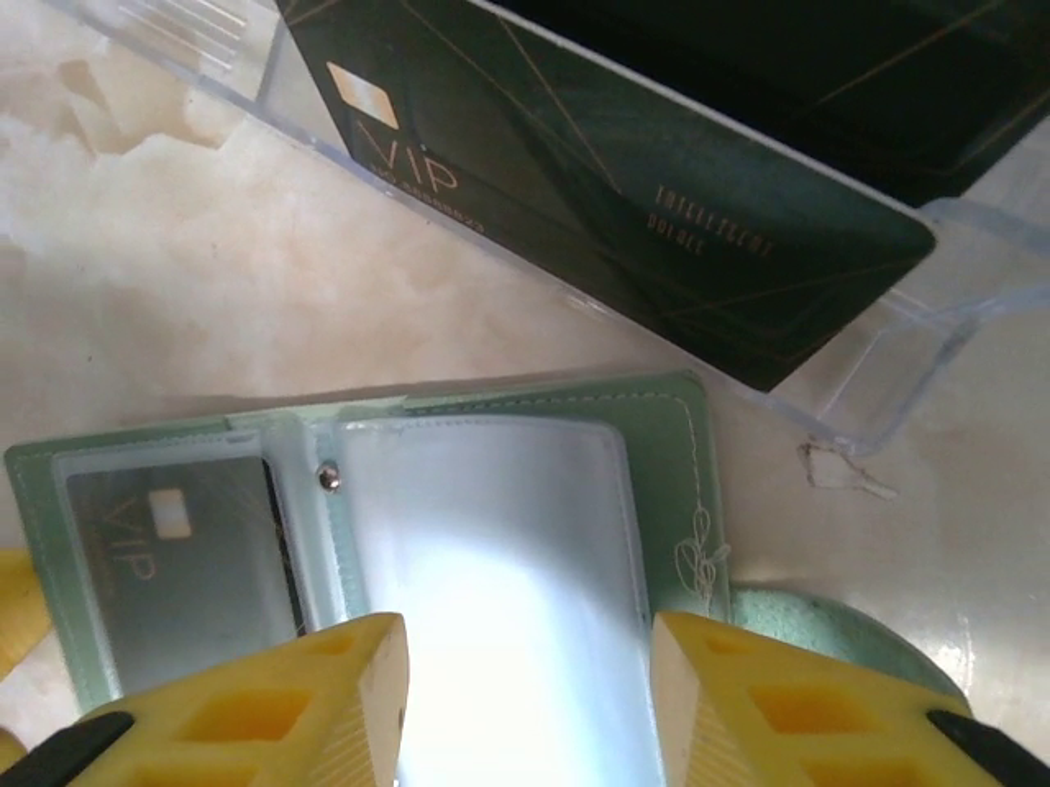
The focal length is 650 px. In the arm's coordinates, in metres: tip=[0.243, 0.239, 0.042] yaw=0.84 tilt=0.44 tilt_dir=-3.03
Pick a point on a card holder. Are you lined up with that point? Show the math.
Card holder: pixel (657, 435)
Spot straight below the gripper: (577, 569)
Error right in the image: about 0.013 m
Error up in the image: about 0.025 m
Image right, in the arm's axes = (cos(yaw), sin(yaw)) = (cos(0.84), sin(0.84)) = (0.667, 0.745)
Image up, in the arm's axes = (-sin(yaw), cos(yaw)) = (-0.745, 0.667)
Move = error right * image right + error up * image up = 0.013 * (0.667, 0.745) + 0.025 * (-0.745, 0.667) = (-0.010, 0.026) m
Target = tip + move = (0.243, 0.239) + (-0.010, 0.026) = (0.233, 0.265) m
Length of the move = sqrt((-0.010)^2 + 0.026^2) = 0.028 m
Lined up (within 0.02 m)? 0.028 >= 0.02, so no
